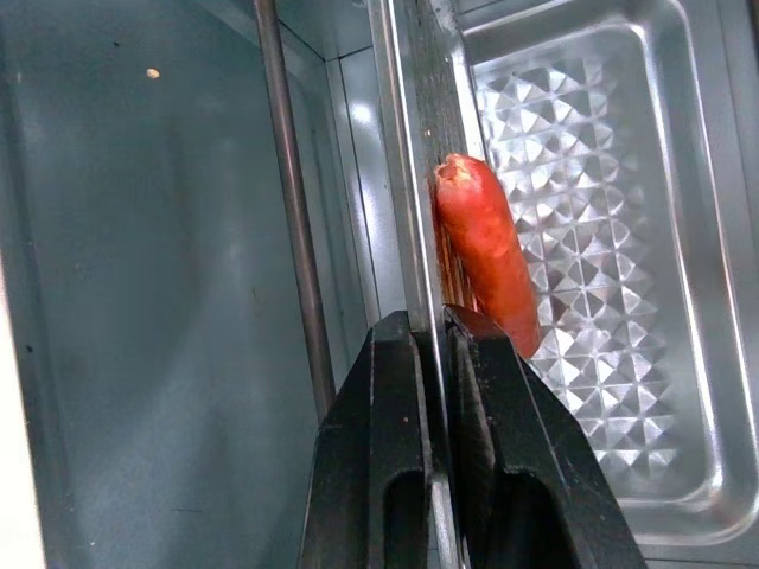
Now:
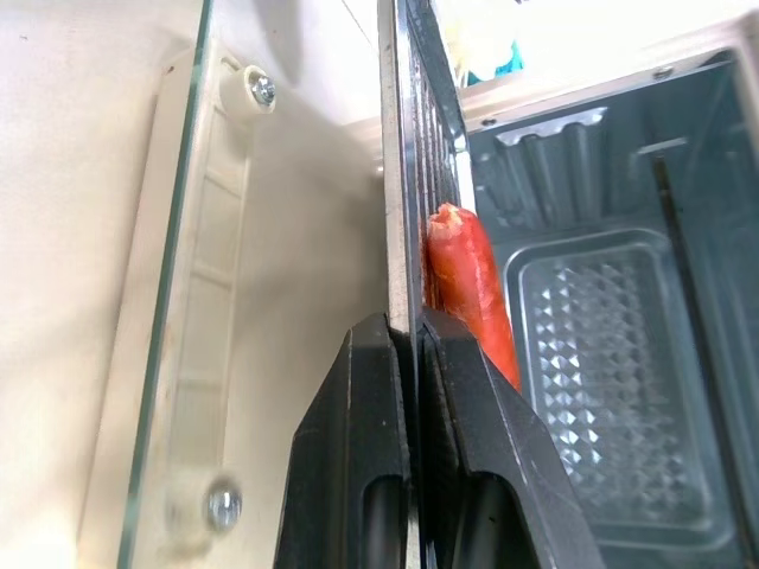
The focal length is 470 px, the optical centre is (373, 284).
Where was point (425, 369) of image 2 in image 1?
on the gripper
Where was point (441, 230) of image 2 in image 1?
moved
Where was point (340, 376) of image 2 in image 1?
on the gripper
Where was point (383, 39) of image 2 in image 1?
out of view
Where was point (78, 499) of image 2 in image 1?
out of view
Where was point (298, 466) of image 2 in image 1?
on the gripper
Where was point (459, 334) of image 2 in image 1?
on the gripper
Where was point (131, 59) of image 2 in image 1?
out of view
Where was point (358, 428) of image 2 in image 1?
on the gripper
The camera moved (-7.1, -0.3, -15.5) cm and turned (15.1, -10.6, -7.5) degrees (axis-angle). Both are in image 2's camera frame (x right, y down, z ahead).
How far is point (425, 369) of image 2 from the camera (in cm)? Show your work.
Same point in image 1: it moves with the camera, so can't triangulate
Depth: about 7.5 cm
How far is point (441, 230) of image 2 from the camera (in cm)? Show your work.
Same point in image 1: it moved, so can't triangulate
Depth: about 11.8 cm
